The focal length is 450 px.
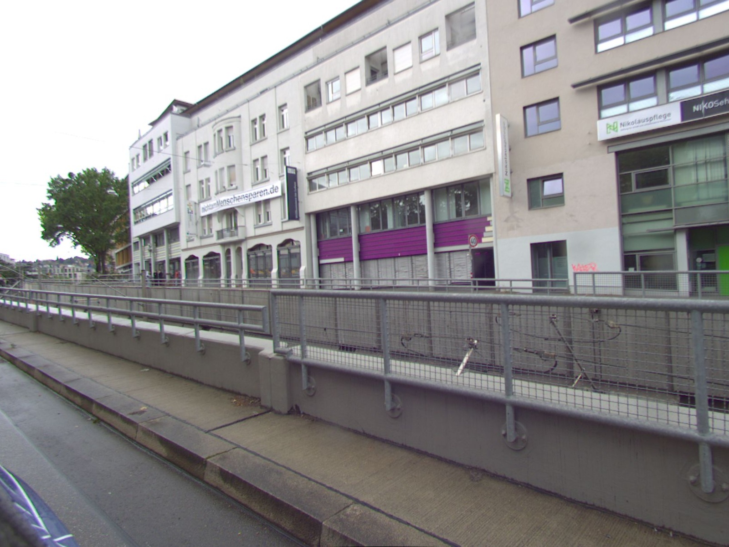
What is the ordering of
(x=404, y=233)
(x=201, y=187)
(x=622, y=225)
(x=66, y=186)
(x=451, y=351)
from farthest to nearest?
(x=66, y=186), (x=201, y=187), (x=404, y=233), (x=622, y=225), (x=451, y=351)

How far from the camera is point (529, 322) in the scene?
10.9 meters

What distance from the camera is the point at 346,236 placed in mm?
33163

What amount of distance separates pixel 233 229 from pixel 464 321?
34.0 m

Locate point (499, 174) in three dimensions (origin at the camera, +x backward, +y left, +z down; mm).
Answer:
(-22406, -6780, -4783)

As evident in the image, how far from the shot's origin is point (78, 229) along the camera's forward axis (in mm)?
74157

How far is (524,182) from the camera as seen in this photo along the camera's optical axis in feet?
74.9

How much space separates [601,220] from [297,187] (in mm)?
22261

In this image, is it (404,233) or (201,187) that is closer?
(404,233)

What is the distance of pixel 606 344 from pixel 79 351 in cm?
1051

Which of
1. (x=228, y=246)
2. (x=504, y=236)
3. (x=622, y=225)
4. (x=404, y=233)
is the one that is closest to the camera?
(x=622, y=225)

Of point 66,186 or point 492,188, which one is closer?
point 492,188

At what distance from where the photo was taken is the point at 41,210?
76.3 m

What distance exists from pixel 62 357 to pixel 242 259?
110 ft

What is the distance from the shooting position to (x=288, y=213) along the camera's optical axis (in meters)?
34.6

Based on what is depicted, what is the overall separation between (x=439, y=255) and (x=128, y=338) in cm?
2200

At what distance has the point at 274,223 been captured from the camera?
123 feet

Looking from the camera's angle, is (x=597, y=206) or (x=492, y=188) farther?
(x=492, y=188)

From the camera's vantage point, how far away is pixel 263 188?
37825 millimetres

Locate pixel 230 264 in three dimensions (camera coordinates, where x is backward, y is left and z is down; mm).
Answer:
(-41776, 12016, -822)

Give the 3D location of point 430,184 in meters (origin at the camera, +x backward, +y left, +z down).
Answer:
(-26.75, -3.93, -5.14)

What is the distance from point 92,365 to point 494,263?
964 inches

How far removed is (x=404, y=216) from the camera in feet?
101
